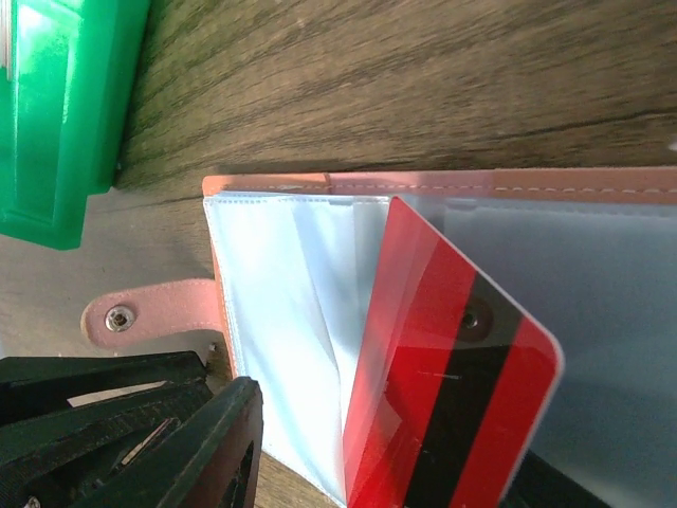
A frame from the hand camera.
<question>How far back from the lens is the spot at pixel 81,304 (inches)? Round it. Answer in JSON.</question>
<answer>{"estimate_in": 11}</answer>
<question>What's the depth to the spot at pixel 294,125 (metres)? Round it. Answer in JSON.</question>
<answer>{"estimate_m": 0.12}</answer>
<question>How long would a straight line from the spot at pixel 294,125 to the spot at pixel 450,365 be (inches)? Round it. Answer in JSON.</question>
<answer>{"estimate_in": 3}</answer>
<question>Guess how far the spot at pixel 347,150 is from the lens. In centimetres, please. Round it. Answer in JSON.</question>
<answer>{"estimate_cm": 11}</answer>
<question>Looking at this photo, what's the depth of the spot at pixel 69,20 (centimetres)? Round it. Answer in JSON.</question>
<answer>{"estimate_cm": 12}</answer>
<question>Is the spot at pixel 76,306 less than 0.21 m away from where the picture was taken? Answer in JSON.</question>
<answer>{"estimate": false}</answer>
